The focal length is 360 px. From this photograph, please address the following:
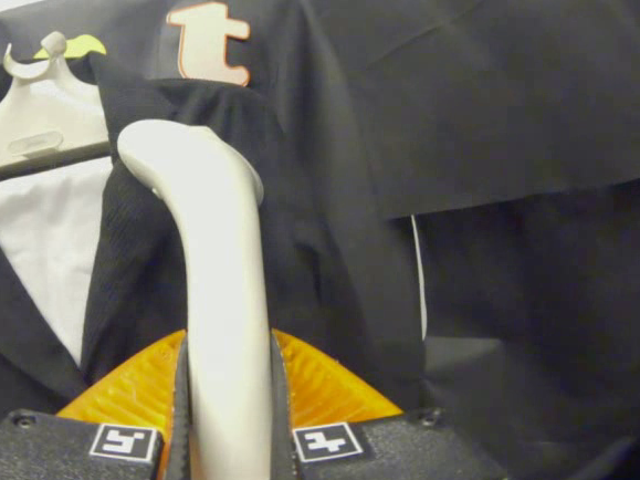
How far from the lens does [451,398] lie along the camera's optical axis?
30.97 inches

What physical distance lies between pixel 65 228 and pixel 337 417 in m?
0.206

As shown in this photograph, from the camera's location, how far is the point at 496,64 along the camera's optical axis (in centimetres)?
47.5

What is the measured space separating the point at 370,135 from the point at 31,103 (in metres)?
0.701

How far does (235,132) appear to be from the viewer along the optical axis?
0.776 ft

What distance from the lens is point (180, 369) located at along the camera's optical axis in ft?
0.346

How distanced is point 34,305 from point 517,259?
0.714 m

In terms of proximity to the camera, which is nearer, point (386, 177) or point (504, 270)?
point (504, 270)

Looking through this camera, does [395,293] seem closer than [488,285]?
No

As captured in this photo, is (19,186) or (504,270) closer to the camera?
(19,186)

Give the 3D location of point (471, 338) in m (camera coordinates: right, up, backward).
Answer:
(0.361, -0.268, -0.741)

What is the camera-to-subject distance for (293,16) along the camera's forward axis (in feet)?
2.634

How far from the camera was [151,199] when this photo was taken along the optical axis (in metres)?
0.195

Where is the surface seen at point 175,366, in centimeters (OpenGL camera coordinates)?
(-4.5, -5.1, -10.6)

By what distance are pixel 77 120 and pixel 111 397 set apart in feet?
0.710

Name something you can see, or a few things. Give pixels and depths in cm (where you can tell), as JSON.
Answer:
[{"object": "white garment steamer", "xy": [220, 298]}, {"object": "white hanger", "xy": [38, 118]}, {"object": "white shirt", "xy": [54, 242], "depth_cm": 18.4}]

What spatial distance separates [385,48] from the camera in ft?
2.129

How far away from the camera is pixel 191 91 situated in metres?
0.231
